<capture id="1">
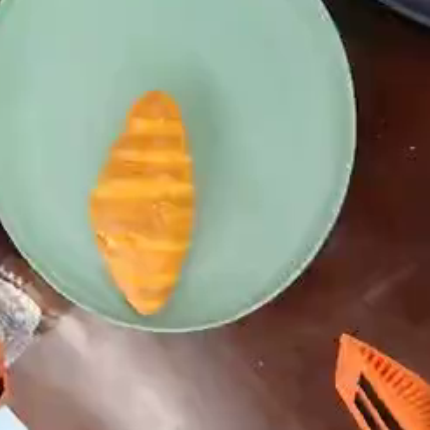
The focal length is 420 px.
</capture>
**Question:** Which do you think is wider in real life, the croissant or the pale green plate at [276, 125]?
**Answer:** the pale green plate

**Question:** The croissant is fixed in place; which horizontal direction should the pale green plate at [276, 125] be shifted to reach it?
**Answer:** left

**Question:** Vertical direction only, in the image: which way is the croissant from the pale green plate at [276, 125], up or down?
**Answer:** down

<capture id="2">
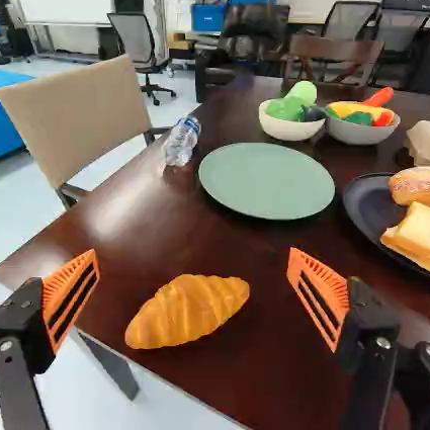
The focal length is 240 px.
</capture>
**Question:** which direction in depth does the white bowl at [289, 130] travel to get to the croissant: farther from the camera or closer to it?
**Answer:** closer

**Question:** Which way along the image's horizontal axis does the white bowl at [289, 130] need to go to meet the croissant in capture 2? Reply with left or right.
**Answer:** left

